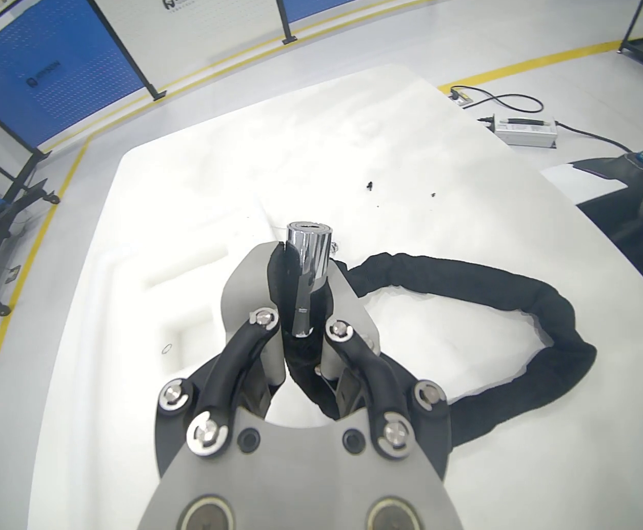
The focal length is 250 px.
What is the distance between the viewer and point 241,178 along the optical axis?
361 mm

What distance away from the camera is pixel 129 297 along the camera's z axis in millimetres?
236

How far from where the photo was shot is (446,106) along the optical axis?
0.377 meters

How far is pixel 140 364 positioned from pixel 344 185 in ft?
0.962

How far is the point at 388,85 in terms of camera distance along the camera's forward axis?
1.433ft

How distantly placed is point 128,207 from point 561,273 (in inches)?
22.02

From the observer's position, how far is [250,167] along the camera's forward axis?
14.68 inches

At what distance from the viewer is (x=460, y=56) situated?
159.0 centimetres

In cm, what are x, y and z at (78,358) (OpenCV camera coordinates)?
(-23.0, 8.8, 20.5)

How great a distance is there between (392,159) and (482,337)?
0.243m

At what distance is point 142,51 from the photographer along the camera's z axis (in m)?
2.033

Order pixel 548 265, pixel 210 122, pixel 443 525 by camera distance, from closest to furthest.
pixel 443 525
pixel 548 265
pixel 210 122

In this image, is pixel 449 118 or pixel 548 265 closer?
pixel 548 265

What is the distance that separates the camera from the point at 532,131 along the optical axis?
40.69 inches

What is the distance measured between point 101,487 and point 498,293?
0.342m

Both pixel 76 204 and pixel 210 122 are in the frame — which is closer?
pixel 210 122

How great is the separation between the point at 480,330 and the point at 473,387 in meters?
0.046

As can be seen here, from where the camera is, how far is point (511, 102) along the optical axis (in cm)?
125.6

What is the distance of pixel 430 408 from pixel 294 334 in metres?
0.063

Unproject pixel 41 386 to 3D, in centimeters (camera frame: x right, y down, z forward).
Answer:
(-124.2, 53.9, 90.3)

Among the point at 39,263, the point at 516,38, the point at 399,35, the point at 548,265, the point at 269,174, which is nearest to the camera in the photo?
the point at 548,265

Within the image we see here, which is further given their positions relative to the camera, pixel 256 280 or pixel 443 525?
pixel 256 280

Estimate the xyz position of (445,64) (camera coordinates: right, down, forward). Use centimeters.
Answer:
(80.5, -129.7, 157.4)
